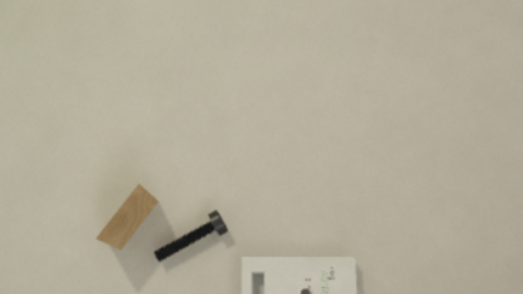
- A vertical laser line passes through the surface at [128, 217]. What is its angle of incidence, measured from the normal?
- about 90°
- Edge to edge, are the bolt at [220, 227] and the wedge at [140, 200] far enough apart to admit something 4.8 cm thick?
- no
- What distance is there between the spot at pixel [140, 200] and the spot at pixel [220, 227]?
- about 6.2 cm
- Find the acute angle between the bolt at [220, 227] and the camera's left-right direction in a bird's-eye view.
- about 29°
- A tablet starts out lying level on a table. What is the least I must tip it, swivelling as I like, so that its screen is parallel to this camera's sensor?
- about 21°
